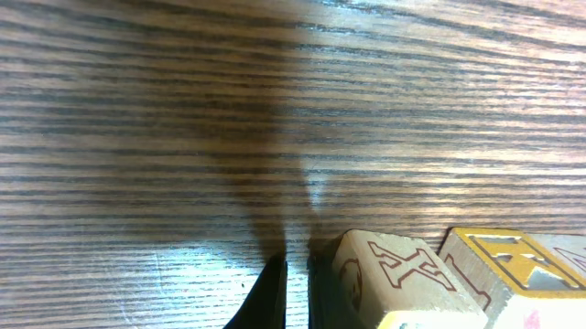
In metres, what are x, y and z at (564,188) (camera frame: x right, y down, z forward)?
(0.092, 0.008, 0.100)

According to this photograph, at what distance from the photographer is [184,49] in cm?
6.5

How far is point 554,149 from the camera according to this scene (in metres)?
0.092

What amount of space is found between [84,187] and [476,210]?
11.7 centimetres

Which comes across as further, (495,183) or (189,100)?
(495,183)

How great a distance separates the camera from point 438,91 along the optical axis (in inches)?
3.06

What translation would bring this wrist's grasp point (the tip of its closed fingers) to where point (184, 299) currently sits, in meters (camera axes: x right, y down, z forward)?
(-0.035, 0.010, 0.001)

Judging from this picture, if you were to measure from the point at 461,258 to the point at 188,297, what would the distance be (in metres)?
0.088

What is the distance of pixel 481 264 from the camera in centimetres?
8.5

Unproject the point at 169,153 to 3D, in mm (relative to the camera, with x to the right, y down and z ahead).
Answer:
(-31, -3, 74)

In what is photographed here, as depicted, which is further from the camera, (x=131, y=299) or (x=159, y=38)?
(x=131, y=299)

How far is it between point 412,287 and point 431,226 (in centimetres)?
3.1

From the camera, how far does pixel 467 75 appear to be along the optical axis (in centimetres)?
7.7

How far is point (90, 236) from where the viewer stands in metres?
0.081

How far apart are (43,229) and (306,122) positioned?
0.075 metres

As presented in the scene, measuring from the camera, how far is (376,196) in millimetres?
89

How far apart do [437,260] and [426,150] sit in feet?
0.111

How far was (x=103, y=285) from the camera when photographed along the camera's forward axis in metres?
0.089

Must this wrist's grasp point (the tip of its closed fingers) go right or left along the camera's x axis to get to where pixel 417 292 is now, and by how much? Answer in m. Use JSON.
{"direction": "right", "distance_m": 0.031}

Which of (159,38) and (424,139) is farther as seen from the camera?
(424,139)

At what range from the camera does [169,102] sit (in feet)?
0.226

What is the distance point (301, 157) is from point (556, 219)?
9.9 cm

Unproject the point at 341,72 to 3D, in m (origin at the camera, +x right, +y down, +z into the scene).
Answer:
(0.011, -0.022, 0.072)

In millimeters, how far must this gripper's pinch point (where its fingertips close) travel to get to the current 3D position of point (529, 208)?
85
